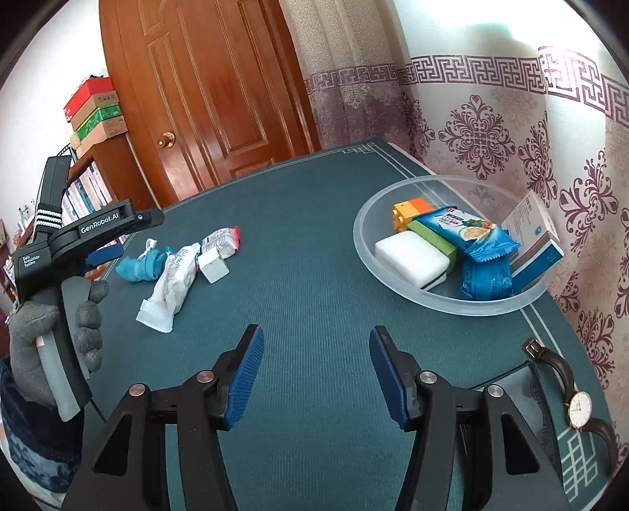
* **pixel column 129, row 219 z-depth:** 14 cm
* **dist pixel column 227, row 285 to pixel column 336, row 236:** 15 cm
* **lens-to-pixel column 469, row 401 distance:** 6 cm
